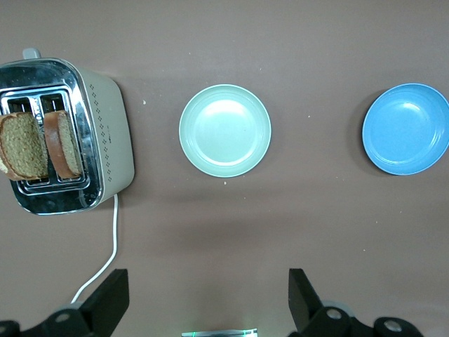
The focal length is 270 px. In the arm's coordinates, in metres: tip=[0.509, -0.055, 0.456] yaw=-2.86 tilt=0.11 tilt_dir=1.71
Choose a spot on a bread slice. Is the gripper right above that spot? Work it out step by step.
Bread slice: pixel (24, 157)
Where the gripper would land: (225, 158)
Gap right in the image: about -0.309 m
Gap up in the image: about 0.036 m
Image right, in the arm's axes = (cos(yaw), sin(yaw)) = (cos(-2.86), sin(-2.86)) = (-0.961, -0.278)
Image up, in the arm's axes = (-sin(yaw), cos(yaw)) = (0.278, -0.961)
Move = gap right * image right + gap up * image up = -0.309 * (-0.961, -0.278) + 0.036 * (0.278, -0.961) = (0.307, 0.051) m
Target = tip + move = (0.509, -0.055) + (0.307, 0.051) = (0.816, -0.004) m
Length of the move = sqrt(0.307^2 + 0.051^2) = 0.311 m
Lined up (within 0.02 m)? 0.311 >= 0.02, so no
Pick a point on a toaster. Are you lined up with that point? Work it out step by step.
Toaster: pixel (39, 86)
Where the gripper would land: (225, 158)
Gap right in the image: about -0.281 m
Gap up in the image: about 0.146 m
Image right, in the arm's axes = (cos(yaw), sin(yaw)) = (cos(-2.86), sin(-2.86)) = (-0.961, -0.278)
Image up, in the arm's axes = (-sin(yaw), cos(yaw)) = (0.278, -0.961)
Move = gap right * image right + gap up * image up = -0.281 * (-0.961, -0.278) + 0.146 * (0.278, -0.961) = (0.311, -0.062) m
Target = tip + move = (0.509, -0.055) + (0.311, -0.062) = (0.820, -0.117) m
Length of the move = sqrt(0.311^2 + (-0.062)^2) = 0.317 m
Lined up (within 0.02 m)? 0.317 >= 0.02, so no
